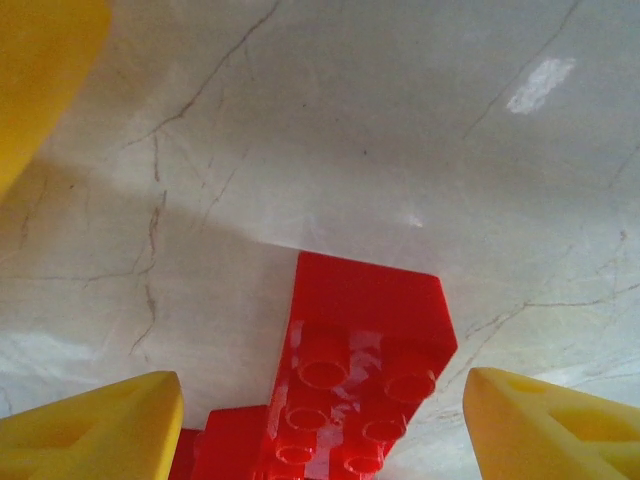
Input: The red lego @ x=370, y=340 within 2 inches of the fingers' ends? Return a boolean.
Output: true
